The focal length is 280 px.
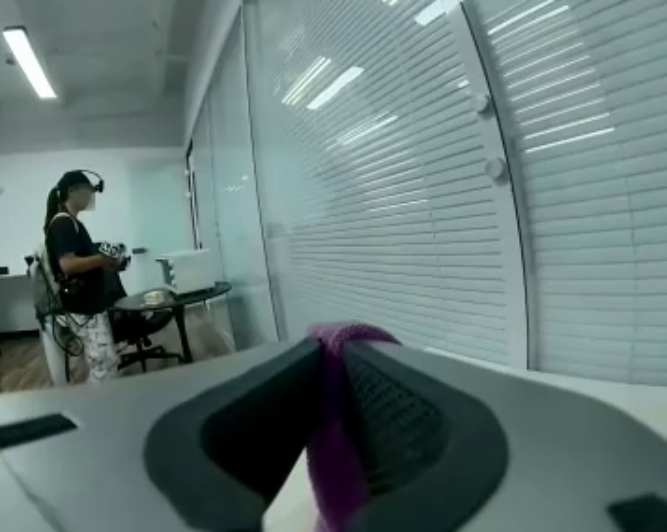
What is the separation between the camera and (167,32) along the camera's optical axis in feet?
7.18

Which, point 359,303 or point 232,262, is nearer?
point 359,303

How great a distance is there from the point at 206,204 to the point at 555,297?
2.92 metres

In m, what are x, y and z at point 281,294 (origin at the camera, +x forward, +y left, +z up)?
(1.284, 0.234, -0.130)

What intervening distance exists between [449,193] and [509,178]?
0.13 metres

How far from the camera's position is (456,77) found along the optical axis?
0.40 meters

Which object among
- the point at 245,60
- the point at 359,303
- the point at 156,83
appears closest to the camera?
the point at 359,303

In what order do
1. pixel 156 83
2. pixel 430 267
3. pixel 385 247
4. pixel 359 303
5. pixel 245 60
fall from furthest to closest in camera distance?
pixel 156 83, pixel 245 60, pixel 359 303, pixel 385 247, pixel 430 267

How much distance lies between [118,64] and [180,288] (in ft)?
11.24

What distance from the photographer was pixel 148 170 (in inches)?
141.63

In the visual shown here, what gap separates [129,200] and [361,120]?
4.22m

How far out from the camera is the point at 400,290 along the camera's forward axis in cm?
65.2

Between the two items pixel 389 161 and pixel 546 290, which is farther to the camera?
pixel 389 161

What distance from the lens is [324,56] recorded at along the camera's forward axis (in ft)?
2.29

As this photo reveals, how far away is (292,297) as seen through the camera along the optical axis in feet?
3.88

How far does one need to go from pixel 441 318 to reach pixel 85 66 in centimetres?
468.0

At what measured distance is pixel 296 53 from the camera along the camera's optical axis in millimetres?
819

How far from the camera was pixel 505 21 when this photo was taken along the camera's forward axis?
0.30 meters

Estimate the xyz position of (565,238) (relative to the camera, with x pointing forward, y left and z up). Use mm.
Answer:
(350, -340, 25)

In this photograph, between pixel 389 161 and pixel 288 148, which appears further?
pixel 288 148

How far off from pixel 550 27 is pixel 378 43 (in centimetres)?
38.8

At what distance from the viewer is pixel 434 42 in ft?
1.34

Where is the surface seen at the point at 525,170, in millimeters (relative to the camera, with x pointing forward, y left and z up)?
(371, -301, 134)
